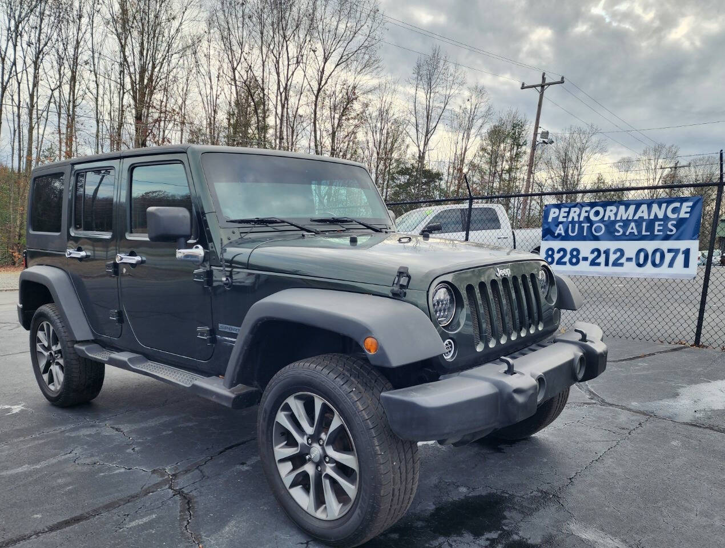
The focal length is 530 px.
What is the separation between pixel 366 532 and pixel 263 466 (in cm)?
66

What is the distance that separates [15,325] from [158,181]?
6.42 m

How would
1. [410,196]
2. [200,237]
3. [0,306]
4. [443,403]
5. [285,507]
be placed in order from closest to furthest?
1. [443,403]
2. [285,507]
3. [200,237]
4. [0,306]
5. [410,196]

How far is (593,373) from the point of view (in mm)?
2982

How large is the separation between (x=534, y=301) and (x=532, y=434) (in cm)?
123

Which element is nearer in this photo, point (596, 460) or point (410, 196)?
point (596, 460)

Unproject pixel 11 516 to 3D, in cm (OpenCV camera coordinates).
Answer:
(-181, 125, 274)

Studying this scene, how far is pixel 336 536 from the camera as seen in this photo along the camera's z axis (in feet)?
7.88

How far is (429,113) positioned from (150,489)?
26868 mm

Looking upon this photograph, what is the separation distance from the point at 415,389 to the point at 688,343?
609 centimetres

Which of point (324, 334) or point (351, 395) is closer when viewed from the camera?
point (351, 395)

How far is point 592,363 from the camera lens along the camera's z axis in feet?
9.73

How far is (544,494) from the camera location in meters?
3.02

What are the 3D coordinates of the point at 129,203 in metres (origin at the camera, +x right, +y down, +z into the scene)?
(-1.62, -0.49, 3.71)

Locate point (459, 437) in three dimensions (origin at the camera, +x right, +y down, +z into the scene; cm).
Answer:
(42, 71, 231)

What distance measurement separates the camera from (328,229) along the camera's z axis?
3488mm

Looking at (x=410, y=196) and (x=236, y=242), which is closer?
(x=236, y=242)

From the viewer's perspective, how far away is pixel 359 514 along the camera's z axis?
2.30 meters

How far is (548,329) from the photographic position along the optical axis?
3.15 metres

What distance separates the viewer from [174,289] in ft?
10.9

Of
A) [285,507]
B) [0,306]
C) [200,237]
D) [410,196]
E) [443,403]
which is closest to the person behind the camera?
[443,403]

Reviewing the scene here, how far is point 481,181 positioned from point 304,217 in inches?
1211

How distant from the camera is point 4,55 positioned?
17938mm
